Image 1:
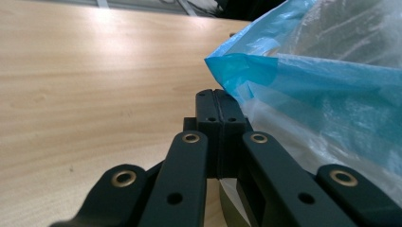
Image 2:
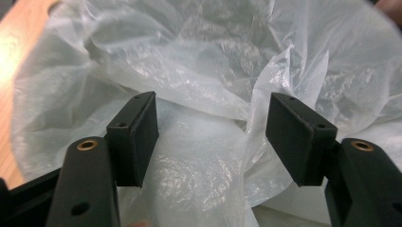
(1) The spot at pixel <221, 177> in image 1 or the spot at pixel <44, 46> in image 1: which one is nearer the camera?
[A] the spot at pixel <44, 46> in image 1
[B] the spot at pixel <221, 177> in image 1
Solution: B
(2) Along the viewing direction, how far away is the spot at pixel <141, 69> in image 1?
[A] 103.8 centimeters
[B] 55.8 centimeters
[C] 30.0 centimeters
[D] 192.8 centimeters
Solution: C
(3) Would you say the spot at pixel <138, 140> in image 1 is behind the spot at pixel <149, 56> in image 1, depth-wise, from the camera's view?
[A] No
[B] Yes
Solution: A
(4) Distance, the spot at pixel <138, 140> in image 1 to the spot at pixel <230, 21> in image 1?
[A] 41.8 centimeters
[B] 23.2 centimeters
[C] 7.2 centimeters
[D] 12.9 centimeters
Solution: A
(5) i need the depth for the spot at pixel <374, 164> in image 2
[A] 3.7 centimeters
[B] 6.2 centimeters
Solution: B
